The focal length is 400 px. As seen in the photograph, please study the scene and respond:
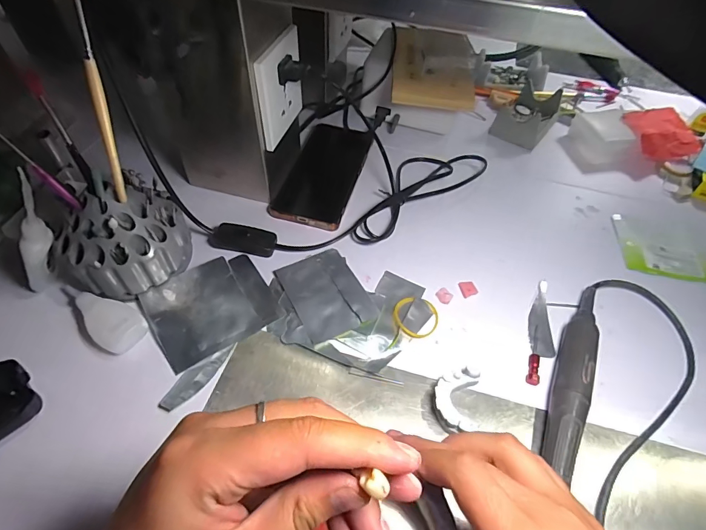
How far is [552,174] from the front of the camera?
0.471 m

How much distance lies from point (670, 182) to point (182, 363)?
487 millimetres

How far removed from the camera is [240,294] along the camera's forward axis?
0.368 m

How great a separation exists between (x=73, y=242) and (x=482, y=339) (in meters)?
0.354

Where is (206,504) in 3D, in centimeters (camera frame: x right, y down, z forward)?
(-5.5, 8.9, 15.0)

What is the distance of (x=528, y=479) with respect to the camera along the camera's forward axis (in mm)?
221

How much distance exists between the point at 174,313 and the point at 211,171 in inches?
6.57

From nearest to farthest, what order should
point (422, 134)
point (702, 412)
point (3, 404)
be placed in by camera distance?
point (3, 404) < point (702, 412) < point (422, 134)

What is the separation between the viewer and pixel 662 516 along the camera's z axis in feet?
0.891

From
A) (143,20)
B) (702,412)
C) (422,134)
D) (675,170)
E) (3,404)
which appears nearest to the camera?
(143,20)

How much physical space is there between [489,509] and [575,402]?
0.148m

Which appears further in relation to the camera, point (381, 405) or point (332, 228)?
point (332, 228)

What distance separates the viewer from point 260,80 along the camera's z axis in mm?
345

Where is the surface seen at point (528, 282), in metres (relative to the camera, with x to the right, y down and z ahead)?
(0.174, 0.018, 0.396)

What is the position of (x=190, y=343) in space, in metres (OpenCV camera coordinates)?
(-0.136, 0.066, 0.335)

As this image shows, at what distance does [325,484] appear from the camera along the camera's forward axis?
17.1cm

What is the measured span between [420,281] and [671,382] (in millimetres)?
225

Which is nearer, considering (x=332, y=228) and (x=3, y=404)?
(x=3, y=404)

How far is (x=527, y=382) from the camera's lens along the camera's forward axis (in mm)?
330

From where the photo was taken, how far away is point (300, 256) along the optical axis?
40.3 cm

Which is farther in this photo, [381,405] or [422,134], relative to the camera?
[422,134]

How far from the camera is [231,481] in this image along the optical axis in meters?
0.152

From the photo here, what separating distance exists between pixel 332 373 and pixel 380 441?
0.162m
